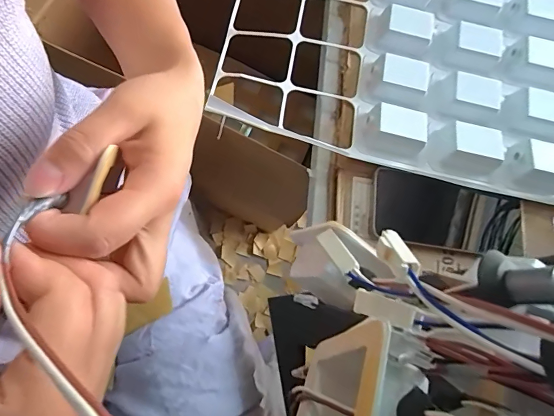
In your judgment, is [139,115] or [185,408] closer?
[139,115]

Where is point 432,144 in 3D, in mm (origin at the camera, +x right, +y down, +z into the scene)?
(163, -69, 444)

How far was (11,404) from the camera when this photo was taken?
13.2 cm

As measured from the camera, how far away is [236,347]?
402 mm

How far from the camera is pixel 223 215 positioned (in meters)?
1.02

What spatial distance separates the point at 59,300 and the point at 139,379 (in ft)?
0.83

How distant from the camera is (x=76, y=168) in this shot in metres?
0.17

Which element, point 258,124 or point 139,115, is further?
point 258,124

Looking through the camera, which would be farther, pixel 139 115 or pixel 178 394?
pixel 178 394

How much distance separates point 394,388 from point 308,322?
226 millimetres

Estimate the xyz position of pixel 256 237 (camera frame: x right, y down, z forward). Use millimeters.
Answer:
(-57, 75, 1031)

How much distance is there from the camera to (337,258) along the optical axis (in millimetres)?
233

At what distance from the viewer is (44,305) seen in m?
0.15

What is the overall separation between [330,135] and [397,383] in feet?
1.08

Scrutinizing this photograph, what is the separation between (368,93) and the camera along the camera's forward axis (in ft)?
1.53

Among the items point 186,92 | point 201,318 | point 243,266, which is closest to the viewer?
point 186,92

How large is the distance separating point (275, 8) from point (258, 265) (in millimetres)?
664

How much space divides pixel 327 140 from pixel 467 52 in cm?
19.4

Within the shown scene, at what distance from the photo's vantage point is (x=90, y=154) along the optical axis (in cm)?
17.5

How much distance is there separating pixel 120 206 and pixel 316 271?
0.418ft

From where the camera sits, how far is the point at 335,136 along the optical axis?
46.3 cm

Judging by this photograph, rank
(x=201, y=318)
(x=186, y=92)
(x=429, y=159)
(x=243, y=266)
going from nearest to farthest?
1. (x=186, y=92)
2. (x=201, y=318)
3. (x=429, y=159)
4. (x=243, y=266)

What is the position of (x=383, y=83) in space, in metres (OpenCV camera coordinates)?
(0.118, -0.141, 0.456)
